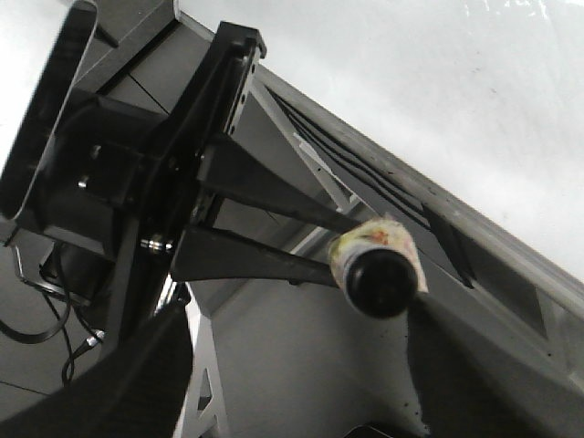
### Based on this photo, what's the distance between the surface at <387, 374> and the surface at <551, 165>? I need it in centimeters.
About 101.1 centimeters apart.

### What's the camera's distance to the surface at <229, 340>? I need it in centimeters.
Somewhere near 147.6 centimeters.

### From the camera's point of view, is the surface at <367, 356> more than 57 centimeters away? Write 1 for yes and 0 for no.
1

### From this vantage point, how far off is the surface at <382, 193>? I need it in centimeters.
Estimated at 66.3 centimeters.

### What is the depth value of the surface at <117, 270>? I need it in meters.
It's 0.180 meters away.

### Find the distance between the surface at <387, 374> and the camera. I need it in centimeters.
Its depth is about 116.0 centimeters.

